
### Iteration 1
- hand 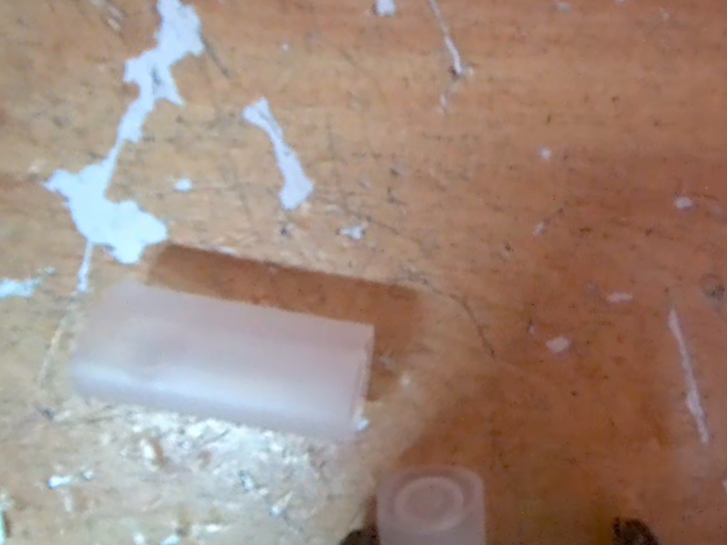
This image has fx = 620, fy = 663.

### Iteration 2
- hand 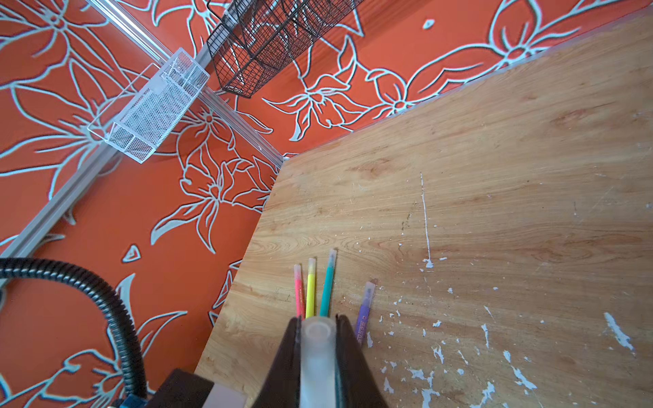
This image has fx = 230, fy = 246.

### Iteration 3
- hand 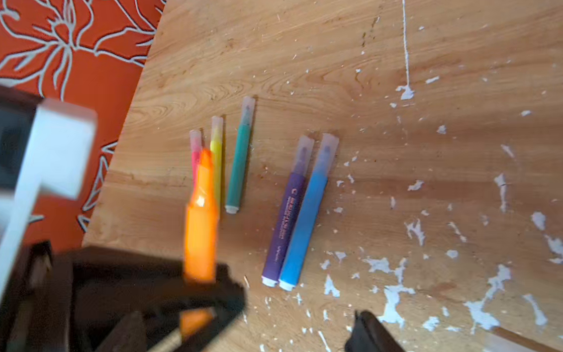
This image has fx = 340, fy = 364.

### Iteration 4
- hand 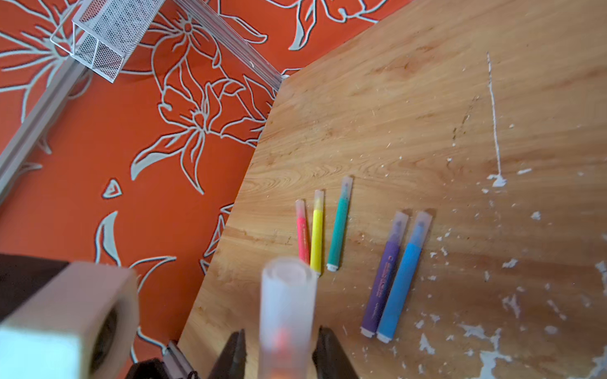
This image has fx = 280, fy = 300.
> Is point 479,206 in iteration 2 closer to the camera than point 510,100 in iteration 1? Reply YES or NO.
NO
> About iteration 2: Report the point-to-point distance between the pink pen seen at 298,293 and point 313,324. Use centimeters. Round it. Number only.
41
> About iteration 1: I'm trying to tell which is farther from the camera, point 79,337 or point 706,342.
point 79,337
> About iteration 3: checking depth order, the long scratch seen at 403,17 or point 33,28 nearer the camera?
long scratch seen at 403,17
